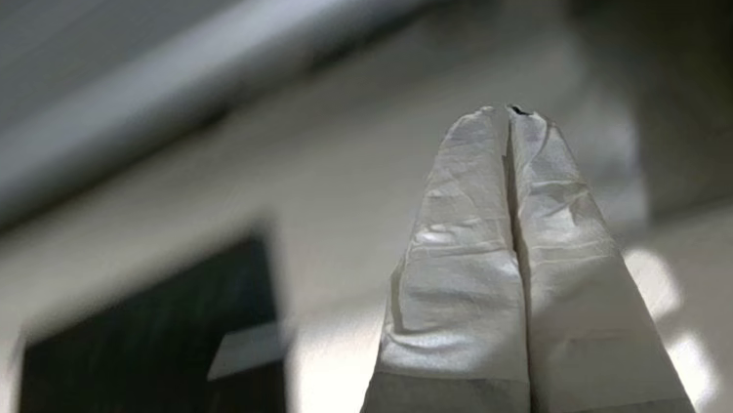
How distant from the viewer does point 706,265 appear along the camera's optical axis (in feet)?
0.995

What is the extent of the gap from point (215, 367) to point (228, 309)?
0.041 meters

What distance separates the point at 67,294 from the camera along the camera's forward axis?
0.599 m

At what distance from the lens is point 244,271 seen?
478 mm

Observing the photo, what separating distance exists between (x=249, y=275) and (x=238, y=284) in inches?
0.46

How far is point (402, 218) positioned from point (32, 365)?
0.398m

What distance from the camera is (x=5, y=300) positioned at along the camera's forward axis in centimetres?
65.6

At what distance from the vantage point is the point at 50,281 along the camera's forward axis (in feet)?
2.030

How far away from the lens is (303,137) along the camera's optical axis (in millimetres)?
468

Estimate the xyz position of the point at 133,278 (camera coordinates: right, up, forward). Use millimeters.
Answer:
(-190, -58, 549)

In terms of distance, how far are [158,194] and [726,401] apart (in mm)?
445

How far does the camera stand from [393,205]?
0.414 metres

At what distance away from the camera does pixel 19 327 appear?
0.633 m

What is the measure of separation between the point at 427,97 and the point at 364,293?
134 mm

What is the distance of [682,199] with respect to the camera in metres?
0.311

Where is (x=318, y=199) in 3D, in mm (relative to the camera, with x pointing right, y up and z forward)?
(-32, 6, 451)

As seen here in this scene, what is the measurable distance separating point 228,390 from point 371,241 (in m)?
0.150

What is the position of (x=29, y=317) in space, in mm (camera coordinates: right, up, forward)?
(-308, -101, 625)
